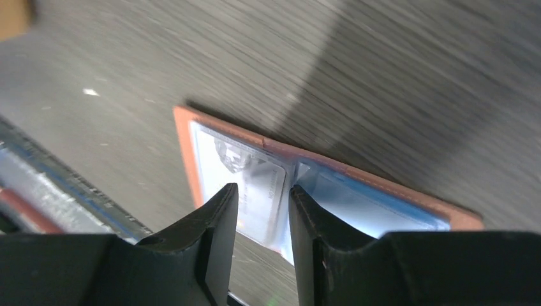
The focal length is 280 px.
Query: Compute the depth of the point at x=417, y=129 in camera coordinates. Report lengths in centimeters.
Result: 10.2 cm
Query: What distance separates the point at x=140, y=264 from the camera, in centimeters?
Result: 4.2 cm
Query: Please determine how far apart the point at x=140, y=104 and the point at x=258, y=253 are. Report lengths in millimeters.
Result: 148 mm
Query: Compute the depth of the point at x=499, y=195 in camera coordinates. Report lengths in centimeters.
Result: 10.2 cm
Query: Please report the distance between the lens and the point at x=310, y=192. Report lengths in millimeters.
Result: 141 mm
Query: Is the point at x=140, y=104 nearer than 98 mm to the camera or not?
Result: No
